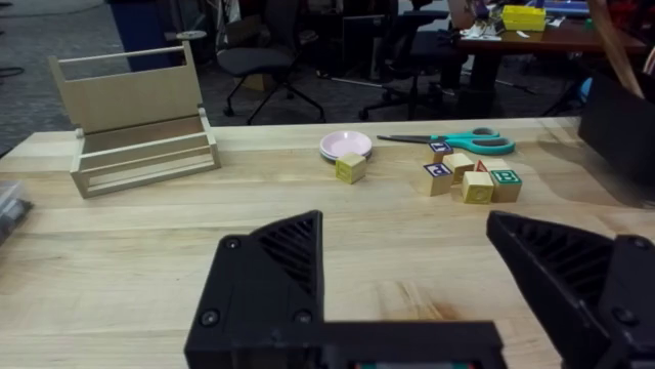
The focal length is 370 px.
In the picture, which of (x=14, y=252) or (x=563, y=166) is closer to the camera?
(x=14, y=252)

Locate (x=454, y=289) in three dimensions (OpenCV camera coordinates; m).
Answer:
(0.128, 0.099, 0.366)

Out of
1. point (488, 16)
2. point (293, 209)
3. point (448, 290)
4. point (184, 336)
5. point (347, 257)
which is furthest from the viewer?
point (488, 16)

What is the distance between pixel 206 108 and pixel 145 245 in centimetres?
288.4

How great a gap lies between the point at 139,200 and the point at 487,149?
50.5 centimetres

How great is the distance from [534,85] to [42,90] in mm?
4607

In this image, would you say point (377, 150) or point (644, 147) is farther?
point (377, 150)

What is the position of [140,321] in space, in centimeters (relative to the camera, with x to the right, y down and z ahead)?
(-17.0, 12.3, 34.4)

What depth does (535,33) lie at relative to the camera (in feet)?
5.164

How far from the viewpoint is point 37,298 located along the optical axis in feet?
1.207

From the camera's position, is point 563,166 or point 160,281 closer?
point 160,281

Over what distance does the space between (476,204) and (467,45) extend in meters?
1.271

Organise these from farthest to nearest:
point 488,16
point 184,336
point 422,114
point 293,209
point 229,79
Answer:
point 229,79, point 422,114, point 488,16, point 293,209, point 184,336

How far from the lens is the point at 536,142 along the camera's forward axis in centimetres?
60.2

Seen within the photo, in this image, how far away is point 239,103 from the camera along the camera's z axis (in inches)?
124.99

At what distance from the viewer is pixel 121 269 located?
1.304 ft

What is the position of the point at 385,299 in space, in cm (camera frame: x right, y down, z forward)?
(5.8, 10.7, 35.8)

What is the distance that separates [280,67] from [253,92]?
3.337ft

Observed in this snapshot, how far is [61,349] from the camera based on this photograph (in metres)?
0.323

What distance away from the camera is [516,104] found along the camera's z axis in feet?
9.886

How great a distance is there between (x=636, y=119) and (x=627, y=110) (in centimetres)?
1.7

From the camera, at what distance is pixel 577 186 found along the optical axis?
0.502 metres

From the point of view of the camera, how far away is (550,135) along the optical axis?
2.038ft
